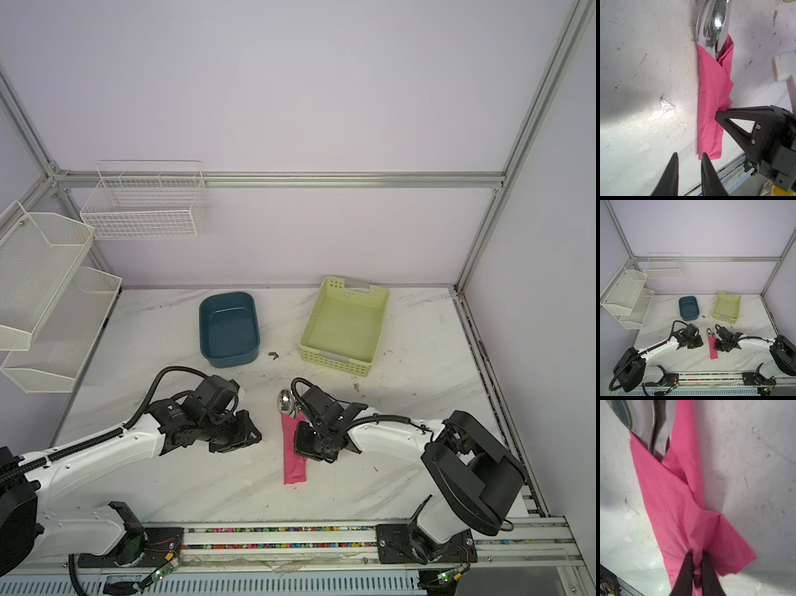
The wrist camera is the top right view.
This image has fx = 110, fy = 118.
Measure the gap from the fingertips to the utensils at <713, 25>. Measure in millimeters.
About 146 mm straight-line.

